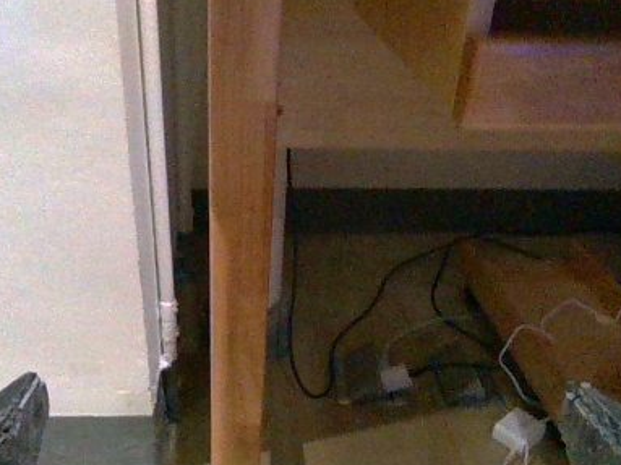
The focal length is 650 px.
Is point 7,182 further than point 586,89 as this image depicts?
Yes

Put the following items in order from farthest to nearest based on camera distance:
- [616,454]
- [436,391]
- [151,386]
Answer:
[436,391]
[151,386]
[616,454]

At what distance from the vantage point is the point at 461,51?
1.123 feet

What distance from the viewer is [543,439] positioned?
104.6cm

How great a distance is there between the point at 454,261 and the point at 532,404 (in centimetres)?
47.5

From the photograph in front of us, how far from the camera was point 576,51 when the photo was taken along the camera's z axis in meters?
0.342

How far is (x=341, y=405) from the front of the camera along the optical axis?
1.086 metres

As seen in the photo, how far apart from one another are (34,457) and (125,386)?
0.802 metres

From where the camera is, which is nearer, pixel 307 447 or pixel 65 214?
pixel 65 214

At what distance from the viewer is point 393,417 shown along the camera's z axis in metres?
1.071

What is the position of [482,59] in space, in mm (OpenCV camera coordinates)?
(85, -86, 339)

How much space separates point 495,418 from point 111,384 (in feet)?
2.063

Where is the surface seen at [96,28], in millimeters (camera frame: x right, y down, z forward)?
(-209, -199, 622)

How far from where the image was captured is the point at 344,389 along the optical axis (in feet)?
3.683

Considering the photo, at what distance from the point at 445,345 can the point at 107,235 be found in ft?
2.417

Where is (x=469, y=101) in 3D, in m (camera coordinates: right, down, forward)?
(0.082, -0.068, 0.350)

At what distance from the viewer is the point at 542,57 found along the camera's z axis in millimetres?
341

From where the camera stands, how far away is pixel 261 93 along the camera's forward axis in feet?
1.175

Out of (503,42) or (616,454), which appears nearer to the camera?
(616,454)

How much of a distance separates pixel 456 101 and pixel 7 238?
56.4 centimetres

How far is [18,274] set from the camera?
741mm

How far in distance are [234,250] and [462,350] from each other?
0.915 m

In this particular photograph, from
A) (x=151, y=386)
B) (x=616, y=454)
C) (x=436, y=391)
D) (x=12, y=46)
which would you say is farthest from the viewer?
(x=436, y=391)
